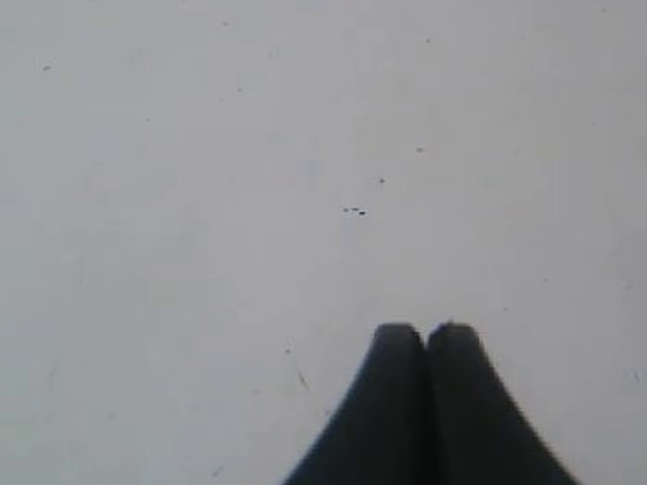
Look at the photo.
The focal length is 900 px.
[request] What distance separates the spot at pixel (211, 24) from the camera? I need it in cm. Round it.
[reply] Roughly 42 centimeters
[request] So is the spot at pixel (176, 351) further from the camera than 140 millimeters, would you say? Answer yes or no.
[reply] Yes
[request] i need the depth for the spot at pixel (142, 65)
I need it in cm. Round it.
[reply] Roughly 42 centimeters
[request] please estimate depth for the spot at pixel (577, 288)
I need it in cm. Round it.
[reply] Roughly 27 centimeters
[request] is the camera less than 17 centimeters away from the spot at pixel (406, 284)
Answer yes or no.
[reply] No
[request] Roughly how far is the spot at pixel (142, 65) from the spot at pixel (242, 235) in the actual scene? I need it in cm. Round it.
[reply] Roughly 13 centimeters
